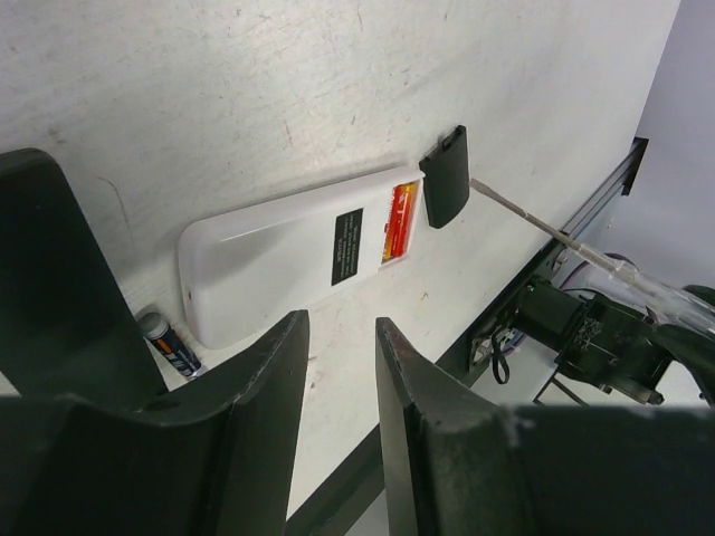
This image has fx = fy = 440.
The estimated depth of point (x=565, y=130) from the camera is 0.38 metres.
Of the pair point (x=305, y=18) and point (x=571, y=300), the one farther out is point (x=571, y=300).
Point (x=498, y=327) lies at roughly 0.47 metres from the camera.
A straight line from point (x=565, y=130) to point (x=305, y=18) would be 0.31 metres long.
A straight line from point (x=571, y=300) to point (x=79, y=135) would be 0.45 metres long.
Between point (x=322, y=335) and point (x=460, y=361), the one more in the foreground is point (x=322, y=335).
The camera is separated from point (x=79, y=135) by 0.12 metres.
